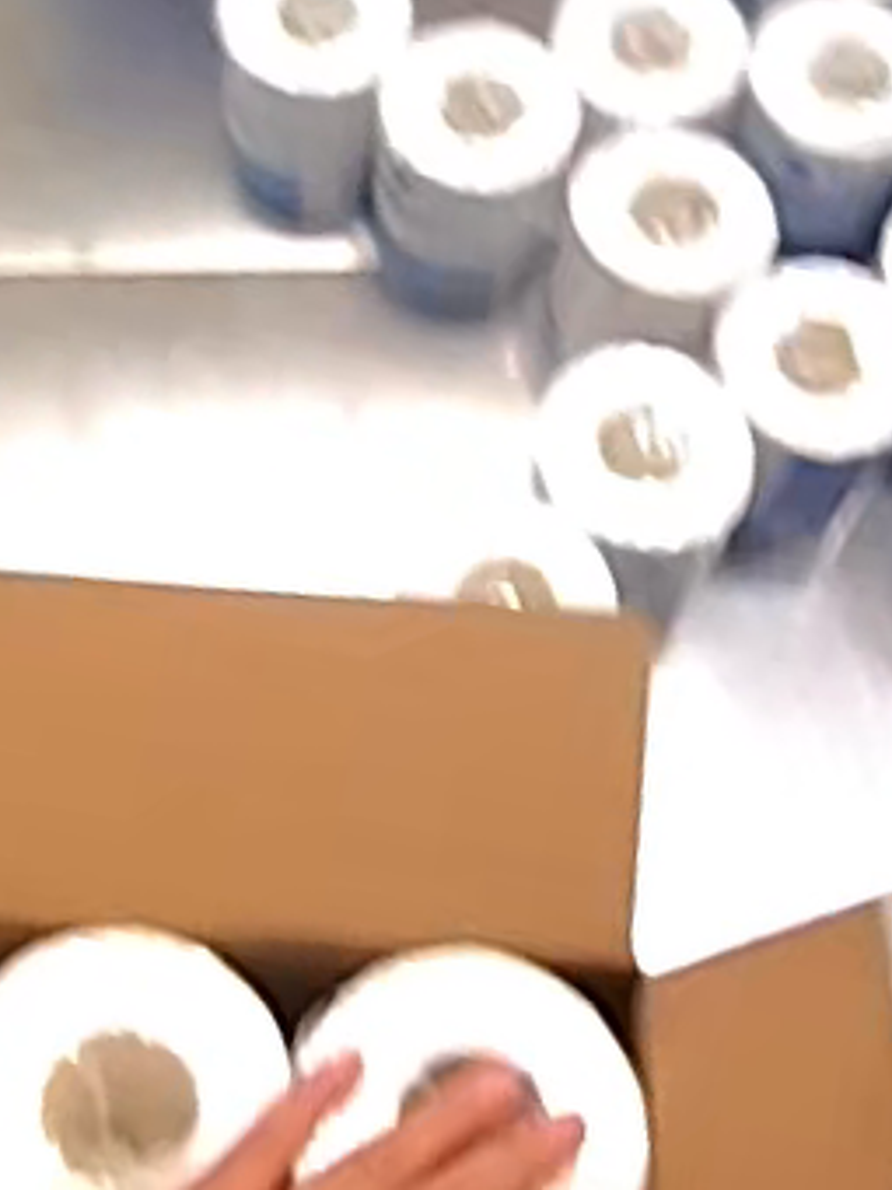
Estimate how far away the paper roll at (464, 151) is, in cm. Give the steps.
Endpoints: (476, 18), (476, 317)
True size ≈ 15.8 cm
Apparent size = 317 − 18 = 299 px
Focal length ≈ 1950 px
Depth = focal length × true size / apparent size = 1950 × 15.8 / 299 = 103.0 cm
